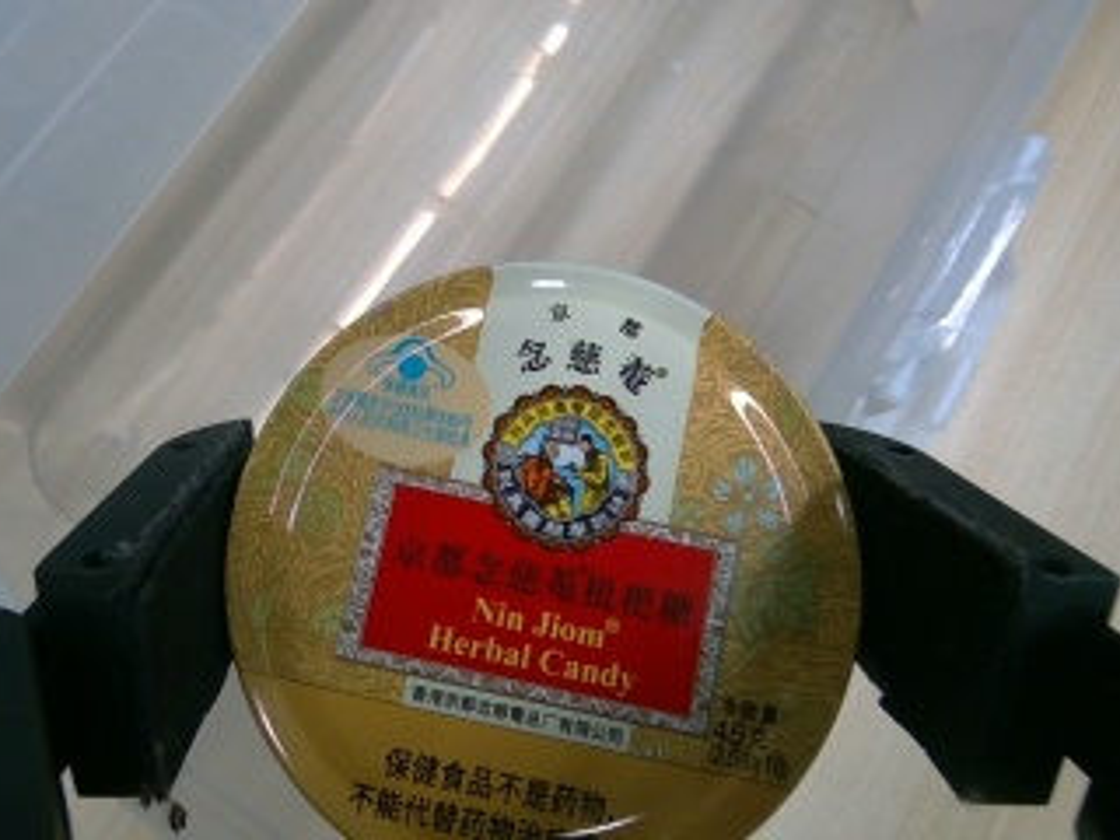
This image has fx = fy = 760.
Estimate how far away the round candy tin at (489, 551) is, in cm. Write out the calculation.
Actual size: about 6.3 cm
Opposite edges: (232, 551), (855, 551)
Size in the image = 855 - 232 = 623 px
Distance from the camera = focal length * actual size / size in the image = 760 * 6.3 / 623 = 7.7 cm
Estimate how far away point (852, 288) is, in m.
0.246
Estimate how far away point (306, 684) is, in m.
0.076
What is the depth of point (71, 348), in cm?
24.3
